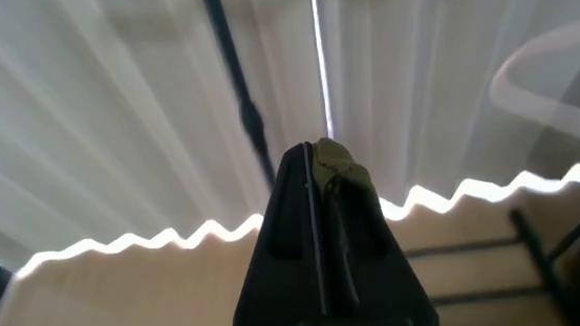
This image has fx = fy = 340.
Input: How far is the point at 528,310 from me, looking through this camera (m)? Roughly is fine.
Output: Roughly 1.00 meters.
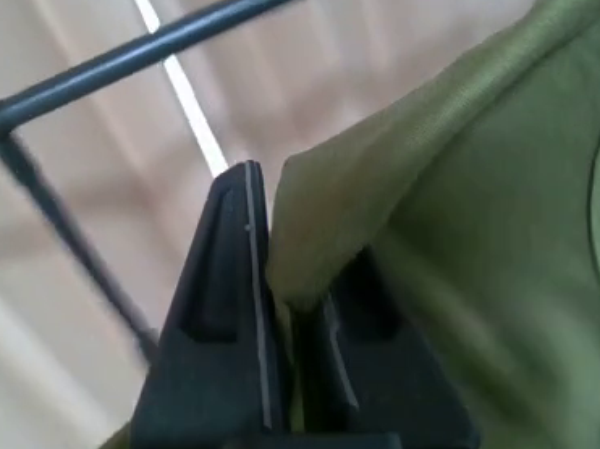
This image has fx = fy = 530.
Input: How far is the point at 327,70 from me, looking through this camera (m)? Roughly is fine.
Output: Roughly 0.69 meters.
